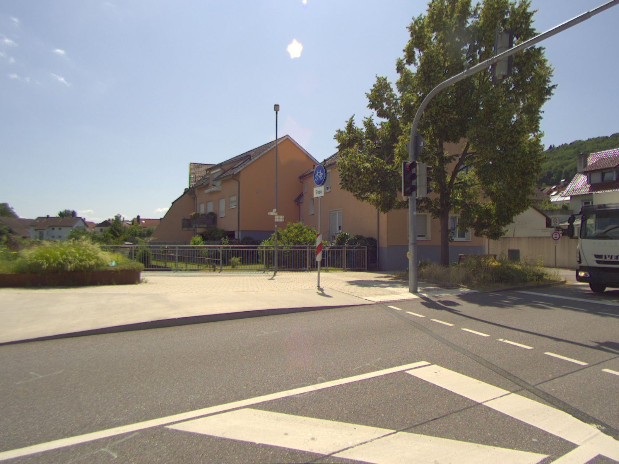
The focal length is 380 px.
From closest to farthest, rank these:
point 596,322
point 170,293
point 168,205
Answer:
1. point 596,322
2. point 170,293
3. point 168,205

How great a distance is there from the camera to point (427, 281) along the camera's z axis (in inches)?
474

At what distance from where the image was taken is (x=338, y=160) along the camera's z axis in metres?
14.2

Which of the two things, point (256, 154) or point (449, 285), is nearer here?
point (449, 285)

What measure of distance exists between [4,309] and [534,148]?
47.3 ft

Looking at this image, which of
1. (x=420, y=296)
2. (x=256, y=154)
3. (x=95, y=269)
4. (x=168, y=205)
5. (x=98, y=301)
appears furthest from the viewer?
(x=168, y=205)

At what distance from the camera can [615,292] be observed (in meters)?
10.7

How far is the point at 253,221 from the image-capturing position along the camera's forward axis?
103ft

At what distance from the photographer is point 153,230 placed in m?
46.3

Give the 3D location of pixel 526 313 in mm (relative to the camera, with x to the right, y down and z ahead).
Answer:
(4288, 1546, 7530)

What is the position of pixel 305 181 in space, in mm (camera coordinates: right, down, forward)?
(-375, -4037, 31409)

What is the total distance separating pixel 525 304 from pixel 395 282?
154 inches

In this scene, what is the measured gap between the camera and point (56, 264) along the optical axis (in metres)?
9.74

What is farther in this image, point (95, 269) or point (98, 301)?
point (95, 269)

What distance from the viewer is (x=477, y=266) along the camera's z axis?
41.9 ft

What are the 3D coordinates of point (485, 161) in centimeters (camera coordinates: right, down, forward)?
(673, -261, 1460)

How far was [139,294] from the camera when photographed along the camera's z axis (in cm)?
807

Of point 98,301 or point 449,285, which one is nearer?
point 98,301

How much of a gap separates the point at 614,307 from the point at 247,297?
7908mm

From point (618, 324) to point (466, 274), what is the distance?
569 centimetres

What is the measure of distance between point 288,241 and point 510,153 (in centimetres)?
1195

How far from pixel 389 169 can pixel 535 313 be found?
8950 mm

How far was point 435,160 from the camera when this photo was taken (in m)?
13.9
